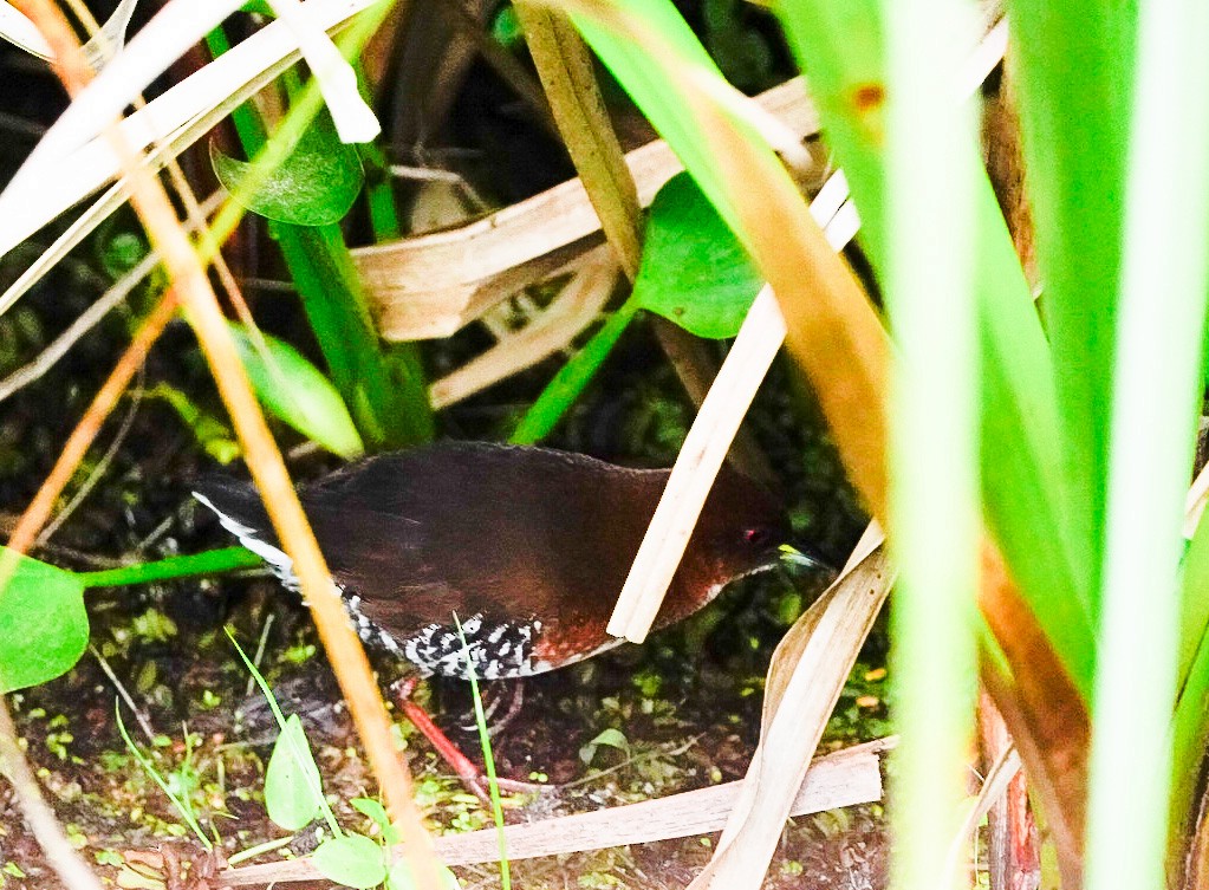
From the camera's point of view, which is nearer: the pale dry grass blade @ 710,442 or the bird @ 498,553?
The pale dry grass blade, by the look of it.
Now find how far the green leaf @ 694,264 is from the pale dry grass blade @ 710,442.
Approximately 7.2 centimetres.
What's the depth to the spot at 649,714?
It's 35.5 centimetres away.
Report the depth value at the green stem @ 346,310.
Around 35.4 centimetres.
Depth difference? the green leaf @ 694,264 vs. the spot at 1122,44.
The green leaf @ 694,264 sits 12.6 centimetres further back.
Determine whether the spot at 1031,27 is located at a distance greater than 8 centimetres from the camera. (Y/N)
Y
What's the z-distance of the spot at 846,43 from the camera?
About 17.9 centimetres.
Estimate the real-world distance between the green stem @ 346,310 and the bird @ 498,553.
Around 7.3 centimetres.
